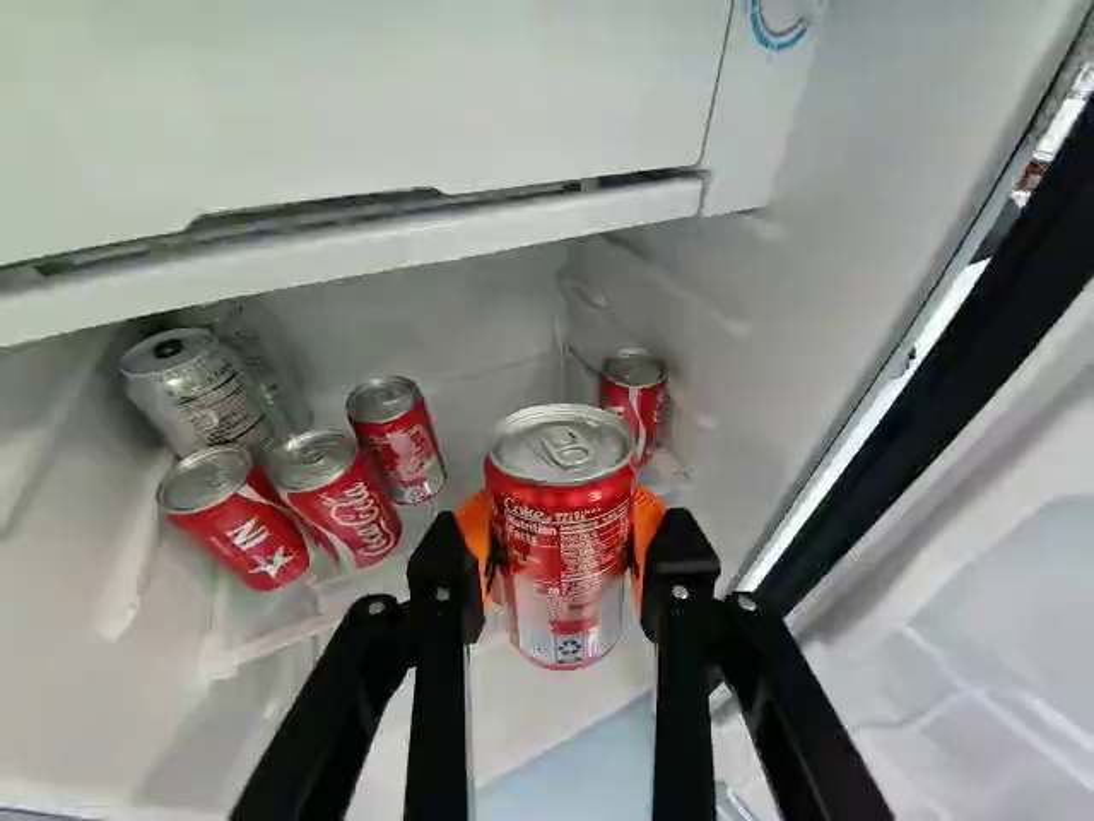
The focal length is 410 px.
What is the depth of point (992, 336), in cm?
16.0
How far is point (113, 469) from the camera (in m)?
0.240
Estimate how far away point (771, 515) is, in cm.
30.0
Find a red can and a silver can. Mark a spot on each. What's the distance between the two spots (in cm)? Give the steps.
Red can: at (395, 438), depth ≈ 29.6 cm
Silver can: at (197, 389), depth ≈ 25.5 cm
Difference in the image plane ≈ 11.6 cm
Depth difference = 29.6 - 25.5 = 4.1 cm
Distance = sqrt(difference in the image plane^2 + depth difference^2) = sqrt(11.6^2 + 4.1^2) = 12.3 cm
